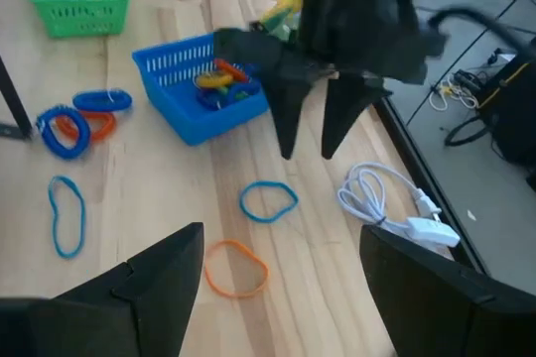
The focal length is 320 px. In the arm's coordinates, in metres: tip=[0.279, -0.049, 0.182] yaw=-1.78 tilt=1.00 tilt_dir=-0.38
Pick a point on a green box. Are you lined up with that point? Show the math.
Green box: at (74, 18)
Spot straight below the gripper: (207, 336)
Offset right in the image ≈ -0.199 m
Offset up in the image ≈ 0.333 m
Image right, in the arm's axes = (cos(yaw), sin(yaw)) = (cos(-1.78), sin(-1.78)) = (-0.208, -0.978)
Image up, in the arm's axes = (-sin(yaw), cos(yaw)) = (0.978, -0.208)
Move = offset right · image right + offset up · image up = -0.199 · (-0.208, -0.978) + 0.333 · (0.978, -0.208) = (0.367, 0.125) m
Target = tip + move = (0.279, -0.049) + (0.367, 0.125) = (0.646, 0.076) m
Distance to move = √(0.367² + 0.125²) = 0.388 m
Lined up (within 0.02 m)? 0.388 ≥ 0.02, so no
